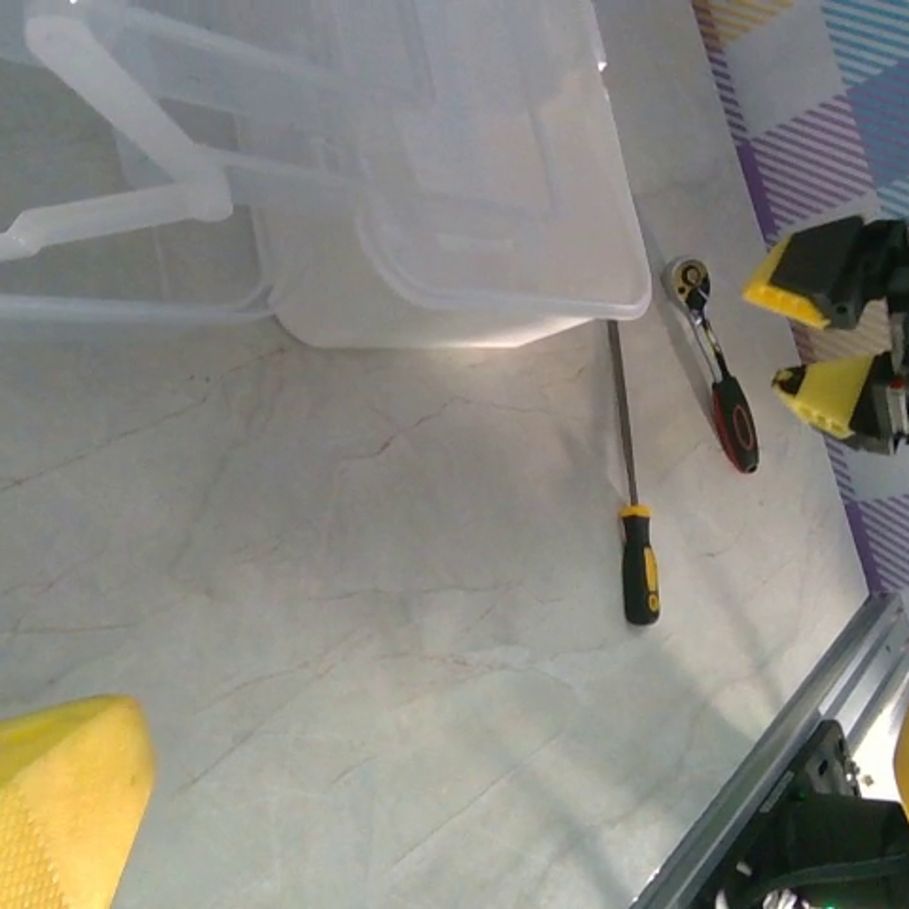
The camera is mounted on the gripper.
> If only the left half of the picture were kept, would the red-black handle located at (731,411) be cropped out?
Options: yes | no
yes
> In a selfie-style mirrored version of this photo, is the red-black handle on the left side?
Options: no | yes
yes
